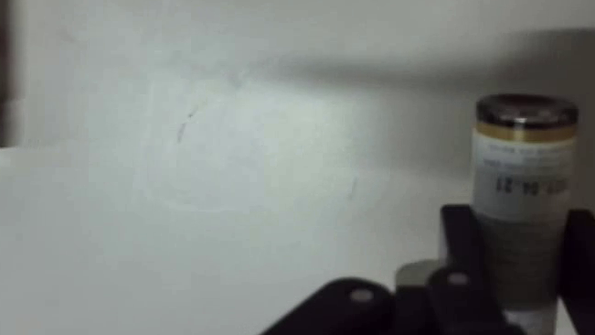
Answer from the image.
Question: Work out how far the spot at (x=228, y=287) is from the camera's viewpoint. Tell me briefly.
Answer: 248 millimeters.

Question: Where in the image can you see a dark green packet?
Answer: I can't answer that: there isn't a dark green packet in the photo.

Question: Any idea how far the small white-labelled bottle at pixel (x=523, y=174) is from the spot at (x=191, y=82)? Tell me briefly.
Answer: Roughly 122 millimeters in a straight line.

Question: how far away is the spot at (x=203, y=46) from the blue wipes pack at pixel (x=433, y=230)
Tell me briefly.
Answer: This image doesn't seem to have a blue wipes pack in it.

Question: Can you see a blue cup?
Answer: No

